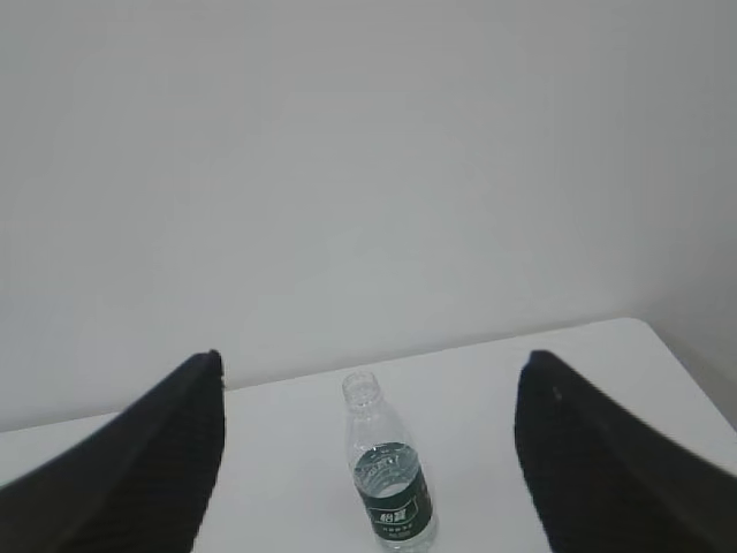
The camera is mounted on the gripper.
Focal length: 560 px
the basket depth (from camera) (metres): not in view
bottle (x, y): (390,482)
